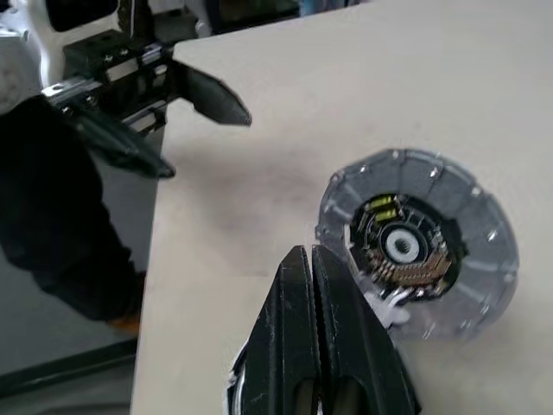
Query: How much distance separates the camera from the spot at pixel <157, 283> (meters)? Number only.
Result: 0.242
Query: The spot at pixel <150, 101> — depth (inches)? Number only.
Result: 9.1
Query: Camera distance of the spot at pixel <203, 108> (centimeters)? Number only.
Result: 23.8
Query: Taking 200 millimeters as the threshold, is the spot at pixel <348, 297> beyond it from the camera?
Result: nope
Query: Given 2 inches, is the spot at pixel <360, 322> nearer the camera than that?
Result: nope
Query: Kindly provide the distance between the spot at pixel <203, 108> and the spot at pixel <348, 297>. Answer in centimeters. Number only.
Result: 19.8
